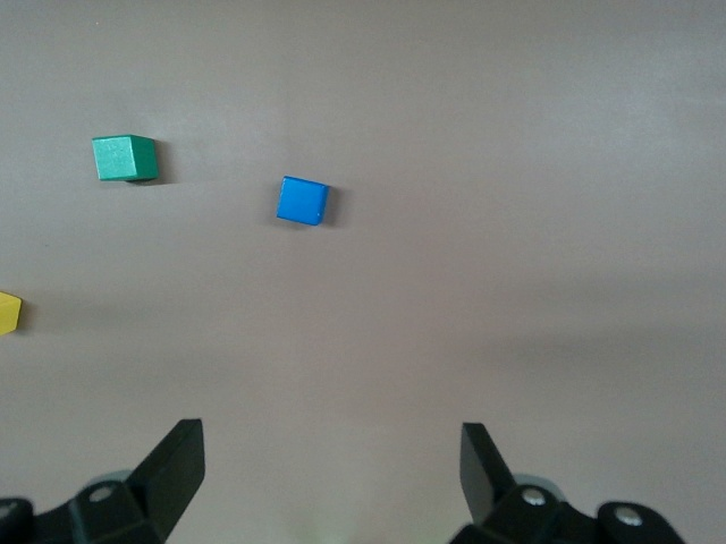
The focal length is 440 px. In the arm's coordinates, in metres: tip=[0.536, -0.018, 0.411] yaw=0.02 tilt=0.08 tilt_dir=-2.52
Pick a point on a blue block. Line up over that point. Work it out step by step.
Blue block: at (303, 197)
Spot straight below the gripper: (375, 268)
Offset right in the image: about -0.082 m
Offset up in the image: about 0.092 m
Image right, in the arm's axes = (cos(yaw), sin(yaw)) = (cos(0.02), sin(0.02)) = (1.000, 0.020)
Image up, in the arm's axes = (-sin(yaw), cos(yaw)) = (-0.020, 1.000)
Move = offset right * image right + offset up * image up = -0.082 * (1.000, 0.020) + 0.092 * (-0.020, 1.000) = (-0.084, 0.090) m
Goal = tip + move = (0.536, -0.018) + (-0.084, 0.090) = (0.452, 0.072) m
Distance to move = sqrt((-0.084)^2 + 0.090^2) = 0.123 m
Already lined up (within 0.02 m)? 0.123 >= 0.02, so no
